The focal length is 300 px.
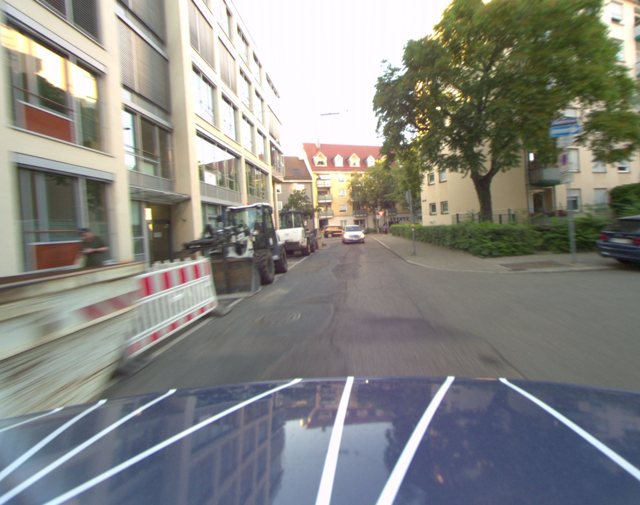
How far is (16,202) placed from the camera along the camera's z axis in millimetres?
7170

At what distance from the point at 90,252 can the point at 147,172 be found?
743cm

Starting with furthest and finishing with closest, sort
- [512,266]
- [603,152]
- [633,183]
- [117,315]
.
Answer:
[633,183]
[603,152]
[512,266]
[117,315]

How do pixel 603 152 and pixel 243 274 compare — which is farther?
pixel 603 152

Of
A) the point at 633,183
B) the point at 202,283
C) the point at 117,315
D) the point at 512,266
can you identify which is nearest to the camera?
the point at 117,315

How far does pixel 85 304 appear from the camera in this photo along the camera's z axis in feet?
9.36

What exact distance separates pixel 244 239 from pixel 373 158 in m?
52.9

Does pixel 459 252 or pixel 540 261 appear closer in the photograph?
pixel 540 261

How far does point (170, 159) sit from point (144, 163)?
1.23 meters

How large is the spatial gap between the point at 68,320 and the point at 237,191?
17582mm

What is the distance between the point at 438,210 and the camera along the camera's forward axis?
992 inches

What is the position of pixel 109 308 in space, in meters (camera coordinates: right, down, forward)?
(-2.02, 0.53, 3.20)

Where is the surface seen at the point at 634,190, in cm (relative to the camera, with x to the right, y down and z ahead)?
(2158, -422, 1777)

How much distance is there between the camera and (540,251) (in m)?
10.8

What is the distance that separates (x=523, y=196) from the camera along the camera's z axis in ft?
56.3

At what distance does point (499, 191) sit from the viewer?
1882cm

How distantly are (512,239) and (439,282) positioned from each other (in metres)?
4.60

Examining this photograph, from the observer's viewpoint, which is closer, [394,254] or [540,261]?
[540,261]

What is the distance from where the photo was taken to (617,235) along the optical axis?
704cm

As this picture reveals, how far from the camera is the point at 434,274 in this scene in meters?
9.29

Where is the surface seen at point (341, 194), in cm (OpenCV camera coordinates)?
(452, -1096, 5517)

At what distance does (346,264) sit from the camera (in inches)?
497

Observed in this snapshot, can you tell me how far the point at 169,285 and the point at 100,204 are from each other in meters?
6.48
